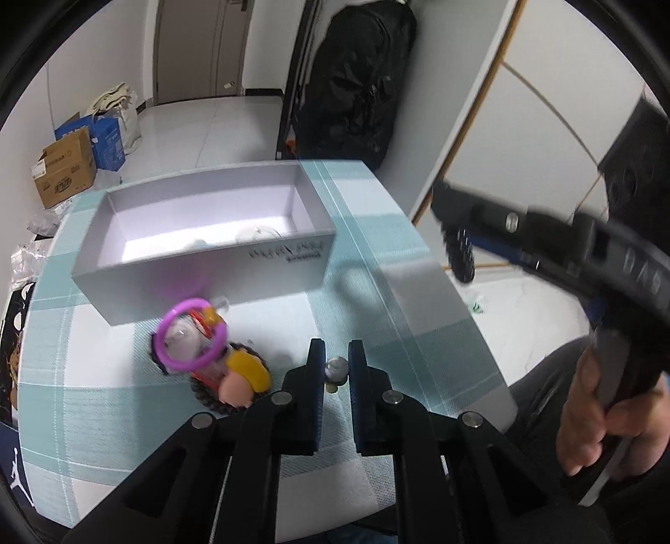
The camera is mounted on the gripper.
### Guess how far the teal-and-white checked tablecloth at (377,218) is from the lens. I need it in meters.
around 0.281 m

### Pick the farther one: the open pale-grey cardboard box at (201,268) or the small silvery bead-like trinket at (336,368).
the open pale-grey cardboard box

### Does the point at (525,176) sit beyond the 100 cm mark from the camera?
no

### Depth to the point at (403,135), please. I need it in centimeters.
around 44.8 cm

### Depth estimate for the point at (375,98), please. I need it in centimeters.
around 37.4 cm

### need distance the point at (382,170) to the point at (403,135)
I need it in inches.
around 4.4 in

